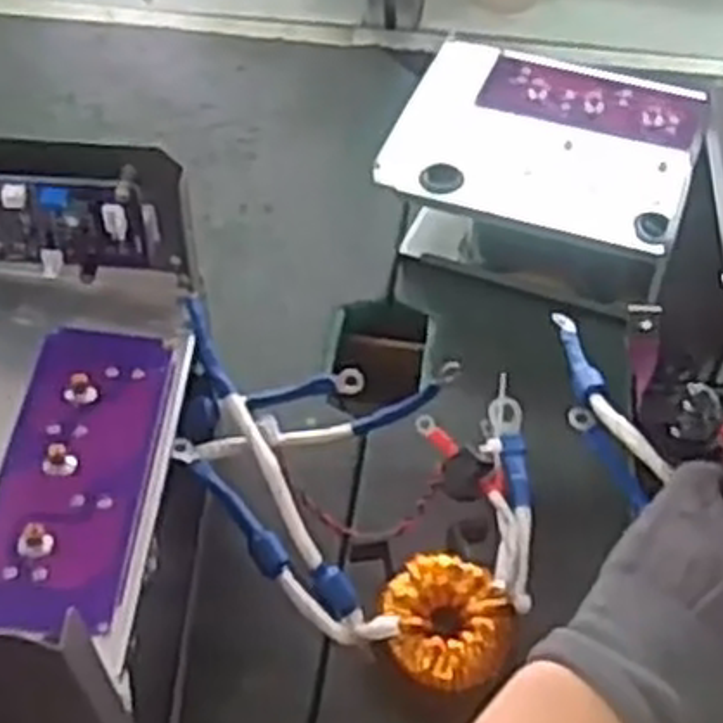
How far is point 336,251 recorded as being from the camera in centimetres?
72.7

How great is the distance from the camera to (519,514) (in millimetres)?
558

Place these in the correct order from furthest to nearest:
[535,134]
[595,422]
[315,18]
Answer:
[315,18], [535,134], [595,422]

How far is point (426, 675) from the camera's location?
0.497m

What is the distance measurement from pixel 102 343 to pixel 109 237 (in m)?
0.047

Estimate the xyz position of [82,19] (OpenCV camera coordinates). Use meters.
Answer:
(-0.209, -0.256, 0.879)

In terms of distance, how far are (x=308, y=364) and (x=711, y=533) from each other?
11.43 inches

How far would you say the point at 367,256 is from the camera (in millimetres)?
726

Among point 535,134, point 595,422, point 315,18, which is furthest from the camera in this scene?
point 315,18

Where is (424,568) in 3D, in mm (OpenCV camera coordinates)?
(28, 90, 522)

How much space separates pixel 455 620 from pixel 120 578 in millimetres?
160

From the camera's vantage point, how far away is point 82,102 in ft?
2.656

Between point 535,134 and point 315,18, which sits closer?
point 535,134

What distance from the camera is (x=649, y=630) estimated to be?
0.426 meters

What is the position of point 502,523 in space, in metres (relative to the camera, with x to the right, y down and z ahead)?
(0.066, 0.075, 0.551)

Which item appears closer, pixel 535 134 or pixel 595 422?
pixel 595 422

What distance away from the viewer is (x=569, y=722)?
40.4cm

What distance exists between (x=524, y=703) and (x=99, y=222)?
24.8 centimetres

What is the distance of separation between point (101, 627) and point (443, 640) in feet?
0.515

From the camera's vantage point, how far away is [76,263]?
1.636ft

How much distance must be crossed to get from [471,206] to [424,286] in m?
0.064

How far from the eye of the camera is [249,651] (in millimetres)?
534

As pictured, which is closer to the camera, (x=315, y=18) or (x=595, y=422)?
(x=595, y=422)
